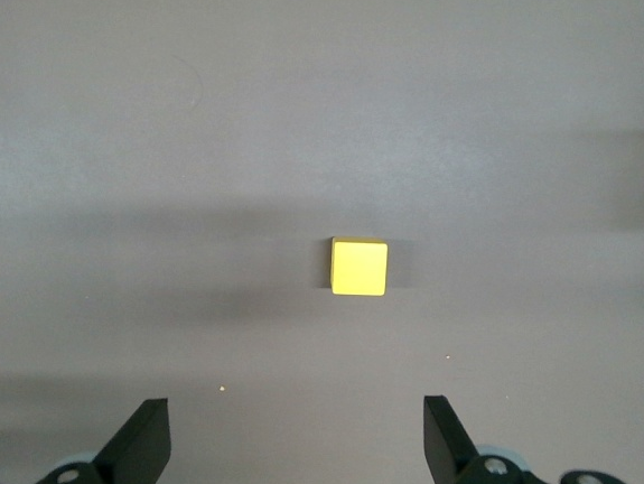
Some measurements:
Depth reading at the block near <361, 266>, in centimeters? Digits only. 40.5
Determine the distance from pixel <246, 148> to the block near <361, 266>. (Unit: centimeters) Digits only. 16.5
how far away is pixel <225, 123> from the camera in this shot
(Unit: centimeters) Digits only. 43.5
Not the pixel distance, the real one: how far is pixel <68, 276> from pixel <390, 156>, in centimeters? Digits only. 35.7
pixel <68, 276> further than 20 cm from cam Yes
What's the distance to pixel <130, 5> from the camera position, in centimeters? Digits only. 42.1
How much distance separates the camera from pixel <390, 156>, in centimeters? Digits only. 43.9
